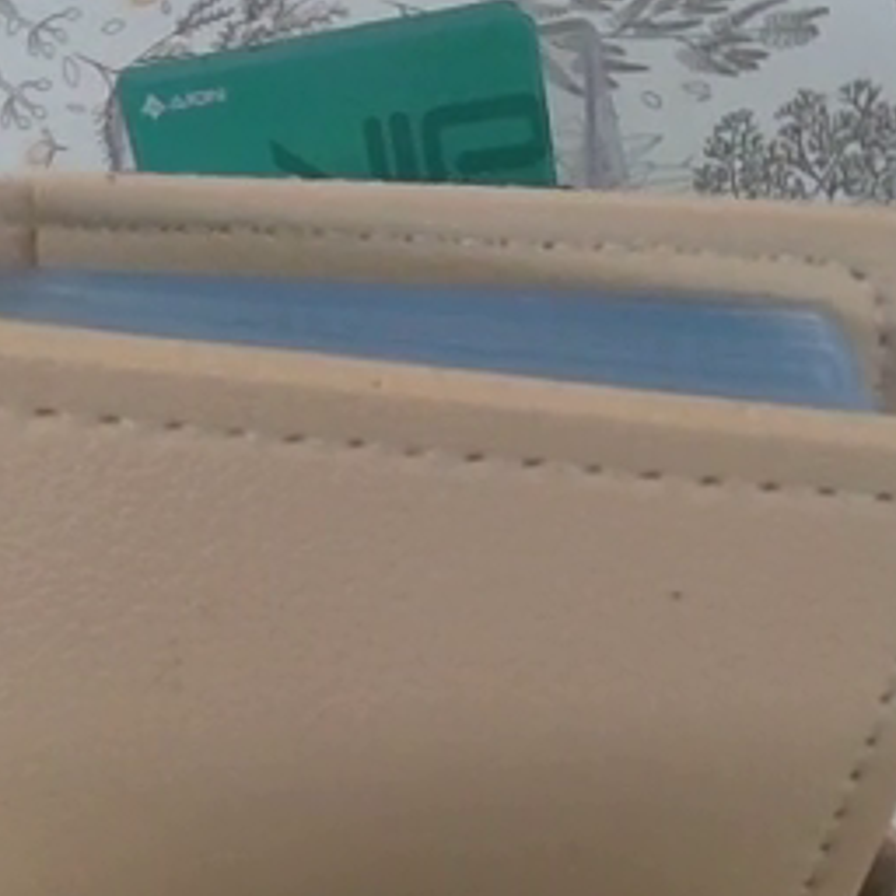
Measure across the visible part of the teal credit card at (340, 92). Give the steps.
Actual size ≈ 8.8 cm
Opposite edges: (117, 92), (544, 92)
Size in the image = 544 − 117 = 427 px
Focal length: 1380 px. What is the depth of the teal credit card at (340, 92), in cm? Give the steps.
Depth = focal length × actual size ÷ size in the image = 1380 × 8.8 ÷ 427 = 28.4 cm
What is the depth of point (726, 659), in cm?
7.0
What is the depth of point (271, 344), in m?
0.076
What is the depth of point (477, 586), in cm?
6.8
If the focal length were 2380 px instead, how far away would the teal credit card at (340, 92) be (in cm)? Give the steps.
Depth = focal length × actual size ÷ size in the image = 2380 × 8.8 ÷ 427 = 49.0 cm
